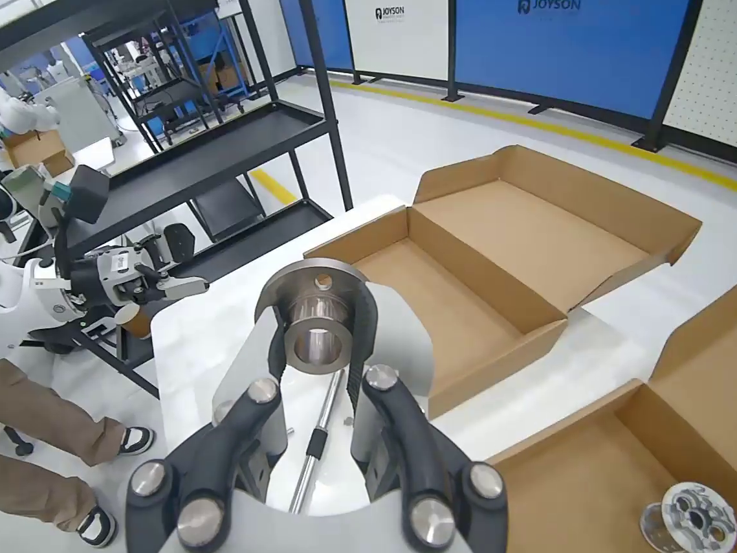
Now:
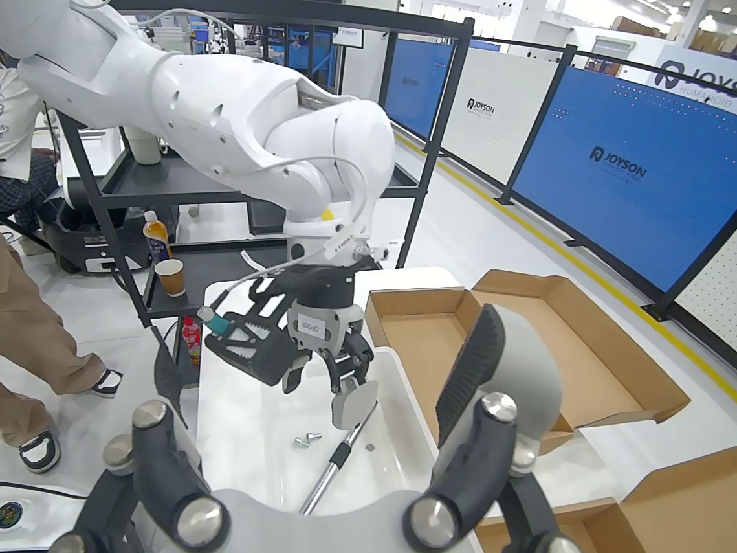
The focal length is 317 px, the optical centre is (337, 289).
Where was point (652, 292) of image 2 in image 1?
[638, 124]
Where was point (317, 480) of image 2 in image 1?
[299, 476]
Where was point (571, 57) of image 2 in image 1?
out of view
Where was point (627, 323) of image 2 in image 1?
[621, 167]
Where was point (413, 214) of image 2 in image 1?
[335, 150]
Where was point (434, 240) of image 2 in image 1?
[396, 169]
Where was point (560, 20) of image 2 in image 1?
out of view
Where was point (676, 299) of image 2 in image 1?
[664, 121]
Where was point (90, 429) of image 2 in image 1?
hidden
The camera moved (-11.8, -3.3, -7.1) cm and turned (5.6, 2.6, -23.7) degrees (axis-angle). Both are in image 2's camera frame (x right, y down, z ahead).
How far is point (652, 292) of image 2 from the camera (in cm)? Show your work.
Same point in image 1: (638, 124)
Lens distortion: too large to triangulate
Estimated depth ≈ 153.3 cm
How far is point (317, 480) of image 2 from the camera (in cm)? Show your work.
Same point in image 1: (299, 476)
Lens distortion: small
Corrected for the turn = (299, 476) rotated by (-5.6, -2.6, 23.7) degrees = (198, 485)
Disparity in x = 198 - 317 = -119 px
Pixels from centre = 198 - 337 = -139 px
Depth = (focal length * move right - pixels from centre * move ahead) / disparity = (317 * (-11.8) - (-139) * (-7.1)) / (-119) = (-3740.6 - 986.9) / (-119) = -4727.5 / (-119) = 39.7 cm
